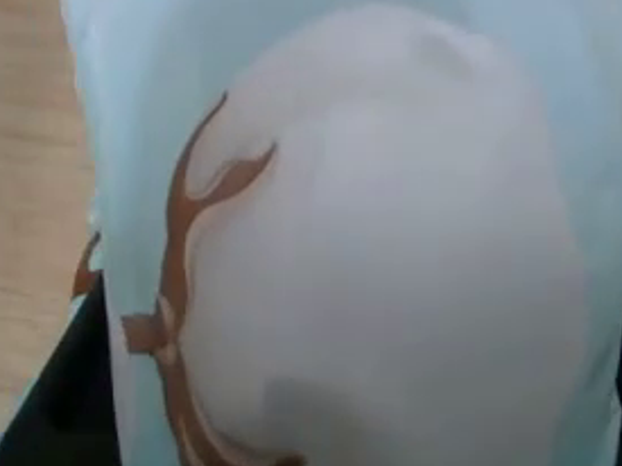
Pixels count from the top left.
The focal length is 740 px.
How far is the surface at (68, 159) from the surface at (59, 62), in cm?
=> 2 cm
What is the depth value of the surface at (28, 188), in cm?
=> 16 cm
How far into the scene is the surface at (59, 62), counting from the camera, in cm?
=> 16 cm
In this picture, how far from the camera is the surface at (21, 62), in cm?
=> 16 cm
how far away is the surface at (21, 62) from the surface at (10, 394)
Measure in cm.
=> 7 cm
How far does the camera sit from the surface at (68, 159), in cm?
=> 16 cm
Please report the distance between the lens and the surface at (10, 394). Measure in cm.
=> 15 cm
